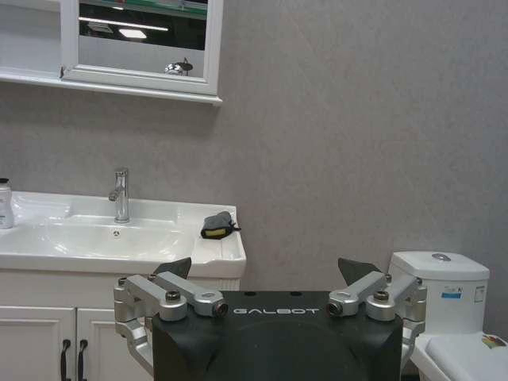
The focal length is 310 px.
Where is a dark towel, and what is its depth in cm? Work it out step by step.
Location: (216, 226)
Edge pixels: (200, 233), (232, 220)
Span in pixels = sqrt((232 - 200)**2 + (233 - 220)**2) = 35 px
Actual span ~ 10.5 cm
Depth = focal length * actual span / span in pixels = 310 * 10.5 / 35 = 93.0 cm
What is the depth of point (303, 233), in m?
1.16
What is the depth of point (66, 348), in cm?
69.5
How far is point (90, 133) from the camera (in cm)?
101.7
